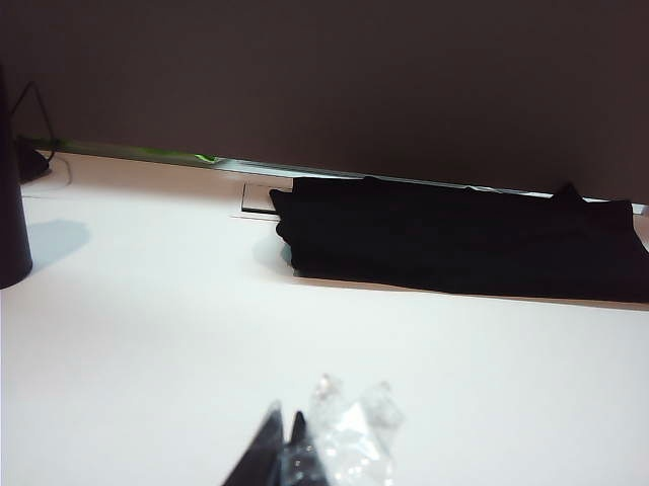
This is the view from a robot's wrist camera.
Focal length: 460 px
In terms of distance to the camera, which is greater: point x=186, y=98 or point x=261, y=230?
point x=186, y=98
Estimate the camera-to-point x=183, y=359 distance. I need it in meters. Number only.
0.326
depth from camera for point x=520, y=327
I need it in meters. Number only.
0.422
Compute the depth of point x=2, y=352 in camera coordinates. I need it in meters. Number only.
0.307
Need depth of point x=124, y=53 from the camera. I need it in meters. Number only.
0.590
